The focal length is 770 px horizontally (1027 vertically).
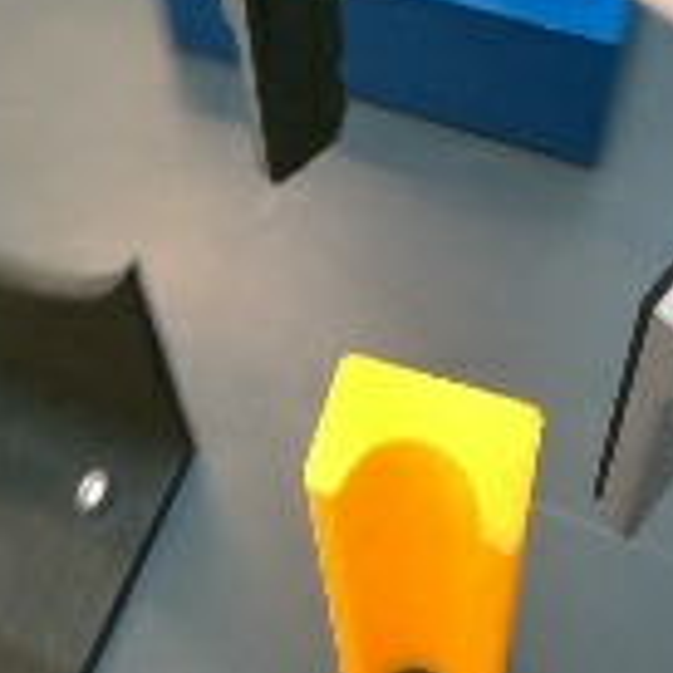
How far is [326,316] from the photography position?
322 mm

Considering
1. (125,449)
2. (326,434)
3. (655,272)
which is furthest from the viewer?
(655,272)

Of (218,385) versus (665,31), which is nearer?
(218,385)

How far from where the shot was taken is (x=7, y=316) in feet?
0.925

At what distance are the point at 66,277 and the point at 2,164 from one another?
0.240 ft

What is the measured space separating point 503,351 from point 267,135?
0.572ft

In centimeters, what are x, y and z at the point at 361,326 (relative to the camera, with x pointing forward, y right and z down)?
(31.7, 1.1, -0.3)

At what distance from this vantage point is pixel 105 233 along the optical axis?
360 mm

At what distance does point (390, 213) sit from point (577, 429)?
0.115 m

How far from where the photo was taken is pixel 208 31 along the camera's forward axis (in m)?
0.408

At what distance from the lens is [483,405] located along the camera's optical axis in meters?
0.169

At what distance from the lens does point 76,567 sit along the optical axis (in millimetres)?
268

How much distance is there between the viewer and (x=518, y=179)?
0.352 meters

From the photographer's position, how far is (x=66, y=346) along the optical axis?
0.276m

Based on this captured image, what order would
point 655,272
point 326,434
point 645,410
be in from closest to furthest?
point 645,410
point 326,434
point 655,272

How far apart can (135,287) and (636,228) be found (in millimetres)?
213

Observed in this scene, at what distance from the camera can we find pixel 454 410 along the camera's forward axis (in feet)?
0.556

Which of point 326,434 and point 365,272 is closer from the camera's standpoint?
point 326,434

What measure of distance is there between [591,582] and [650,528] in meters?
0.028

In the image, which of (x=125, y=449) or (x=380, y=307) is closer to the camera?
(x=125, y=449)

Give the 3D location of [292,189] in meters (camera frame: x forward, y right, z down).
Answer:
(0.362, -0.019, -0.050)

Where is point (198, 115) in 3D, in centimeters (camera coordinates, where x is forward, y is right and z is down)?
(39.5, -6.6, -8.1)
